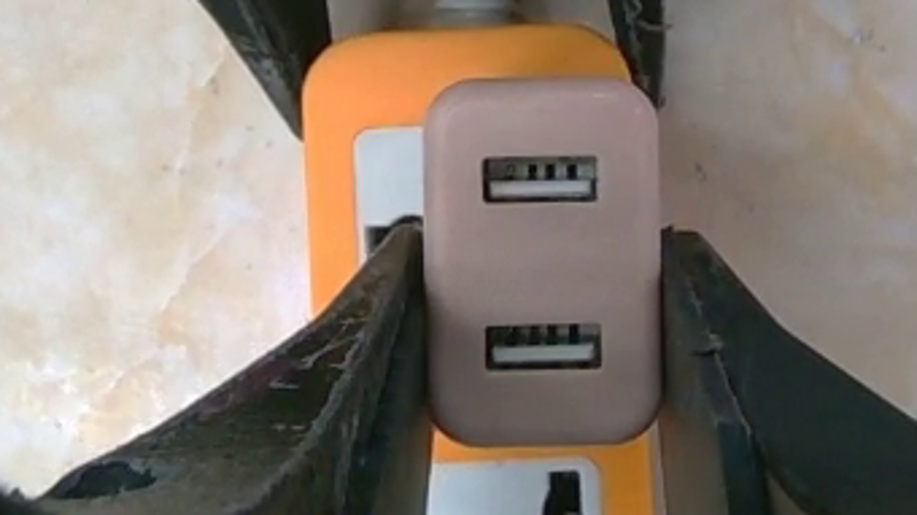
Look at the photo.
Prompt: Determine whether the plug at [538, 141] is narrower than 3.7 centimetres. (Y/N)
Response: Y

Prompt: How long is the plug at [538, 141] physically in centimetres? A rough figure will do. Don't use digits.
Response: Four centimetres

